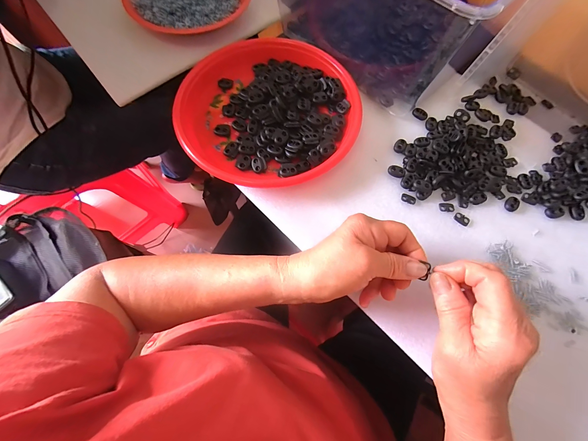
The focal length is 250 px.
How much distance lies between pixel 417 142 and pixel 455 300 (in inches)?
8.69

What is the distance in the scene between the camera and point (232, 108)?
34.3 cm

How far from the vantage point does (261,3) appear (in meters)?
0.394

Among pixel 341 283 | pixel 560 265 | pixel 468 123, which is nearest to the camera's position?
pixel 341 283

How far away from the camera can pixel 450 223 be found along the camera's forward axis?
12.08 inches

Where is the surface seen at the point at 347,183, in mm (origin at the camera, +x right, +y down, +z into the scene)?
(69, -47, 319)

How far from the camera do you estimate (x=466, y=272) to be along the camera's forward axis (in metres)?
0.207

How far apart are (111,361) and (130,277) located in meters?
0.085

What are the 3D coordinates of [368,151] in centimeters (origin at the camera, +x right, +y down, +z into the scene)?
(10.1, -9.3, 33.5)

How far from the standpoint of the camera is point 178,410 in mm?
166

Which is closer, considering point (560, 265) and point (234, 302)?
point (234, 302)

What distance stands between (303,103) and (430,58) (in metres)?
0.203

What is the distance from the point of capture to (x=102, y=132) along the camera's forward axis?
563 millimetres

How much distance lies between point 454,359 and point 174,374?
0.220 m

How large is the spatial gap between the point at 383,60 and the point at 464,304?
0.349 meters

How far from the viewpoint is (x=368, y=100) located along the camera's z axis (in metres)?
0.355

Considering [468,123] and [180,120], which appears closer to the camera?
[180,120]

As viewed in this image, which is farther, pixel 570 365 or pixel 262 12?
pixel 262 12

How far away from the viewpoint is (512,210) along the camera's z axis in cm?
31.3

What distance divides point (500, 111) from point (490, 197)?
146 millimetres

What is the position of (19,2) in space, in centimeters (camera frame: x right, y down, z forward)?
(-52.9, -42.1, 47.7)

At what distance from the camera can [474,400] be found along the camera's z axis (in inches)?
7.18

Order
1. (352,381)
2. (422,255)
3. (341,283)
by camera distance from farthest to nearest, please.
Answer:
(352,381) > (422,255) > (341,283)
